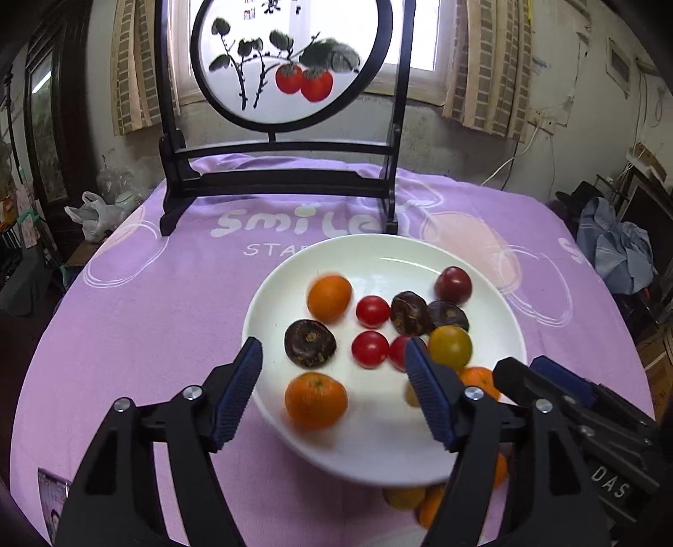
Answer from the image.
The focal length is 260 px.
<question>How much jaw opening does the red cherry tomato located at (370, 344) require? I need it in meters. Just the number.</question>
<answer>0.029</answer>
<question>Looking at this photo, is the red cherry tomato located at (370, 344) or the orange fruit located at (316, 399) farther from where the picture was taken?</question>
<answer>red cherry tomato</answer>
